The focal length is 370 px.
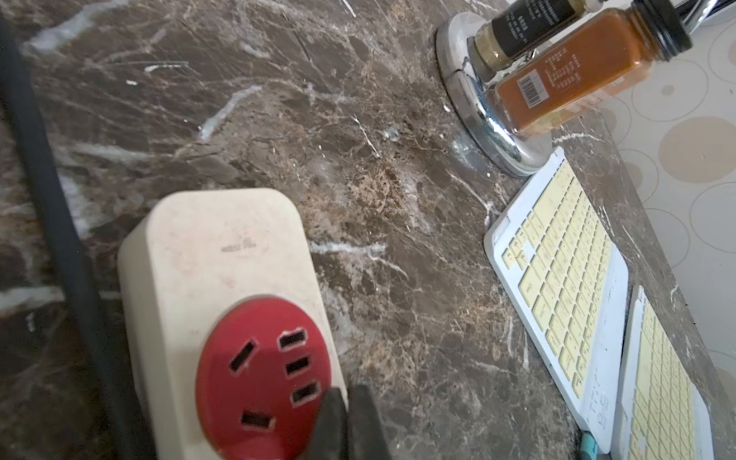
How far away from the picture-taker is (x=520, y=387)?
22.7 centimetres

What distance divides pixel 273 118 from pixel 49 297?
0.100 m

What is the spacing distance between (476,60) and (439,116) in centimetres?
6.4

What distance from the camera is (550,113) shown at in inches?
10.48

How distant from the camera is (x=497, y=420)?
0.669 ft

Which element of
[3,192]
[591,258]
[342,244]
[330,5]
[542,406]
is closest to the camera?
[3,192]

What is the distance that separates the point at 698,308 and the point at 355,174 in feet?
2.381

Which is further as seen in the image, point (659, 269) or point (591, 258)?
point (659, 269)

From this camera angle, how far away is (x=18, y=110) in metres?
0.095

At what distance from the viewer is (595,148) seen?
1.832ft

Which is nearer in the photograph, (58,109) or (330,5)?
(58,109)

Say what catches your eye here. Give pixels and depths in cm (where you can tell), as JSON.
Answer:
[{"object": "thick black cord", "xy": [44, 186]}, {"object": "cream power strip", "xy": [212, 255], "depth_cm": 9.2}, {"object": "free red socket", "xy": [263, 382], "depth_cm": 8.8}]

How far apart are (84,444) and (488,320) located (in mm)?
193

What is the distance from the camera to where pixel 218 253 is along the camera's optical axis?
3.68 inches

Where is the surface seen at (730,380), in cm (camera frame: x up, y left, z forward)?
(-20.8, -54.6, 63.0)

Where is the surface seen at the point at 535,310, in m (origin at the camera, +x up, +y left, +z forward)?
(-0.047, -0.108, 0.258)

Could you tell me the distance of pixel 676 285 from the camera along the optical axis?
0.609 metres

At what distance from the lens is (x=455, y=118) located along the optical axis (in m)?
0.282
